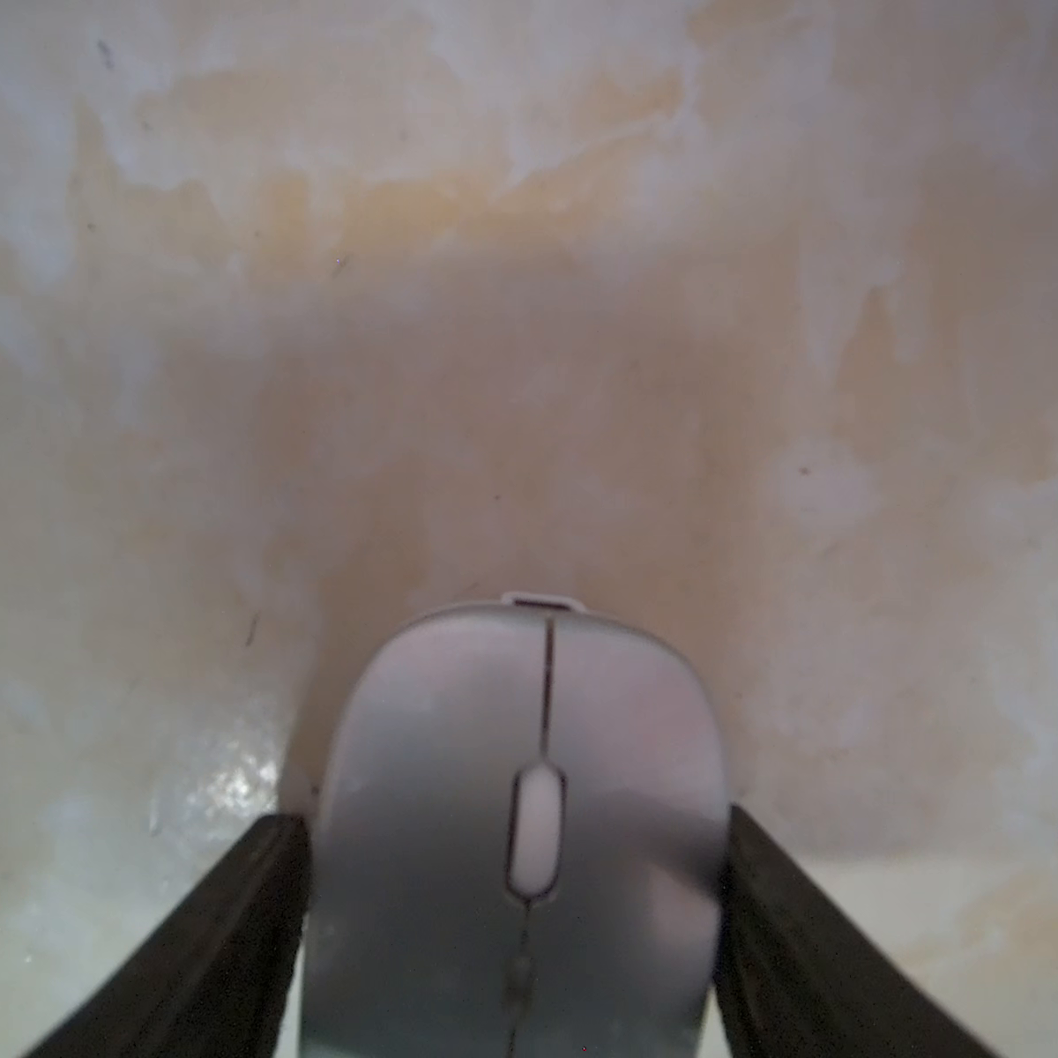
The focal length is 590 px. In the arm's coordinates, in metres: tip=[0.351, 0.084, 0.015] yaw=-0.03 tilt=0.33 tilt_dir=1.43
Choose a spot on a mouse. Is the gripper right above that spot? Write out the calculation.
Mouse: pixel (519, 807)
Where the gripper would land: (491, 861)
Offset right in the image ≈ 0.002 m
Offset up in the image ≈ 0.018 m
Image right, in the arm's axes = (cos(yaw), sin(yaw)) = (cos(-0.03), sin(-0.03)) = (1.000, -0.030)
Image up, in the arm's axes = (-sin(yaw), cos(yaw)) = (0.030, 1.000)
Move = offset right × image right + offset up × image up = 0.002 × (1.000, -0.030) + 0.018 × (0.030, 1.000) = (0.003, 0.018) m
New position = tip + move = (0.351, 0.084) + (0.003, 0.018) = (0.354, 0.102) m
Length of the move = √(0.003² + 0.018²) = 0.018 m
Lined up (within 0.02 m)? 0.018 < 0.02, so yes
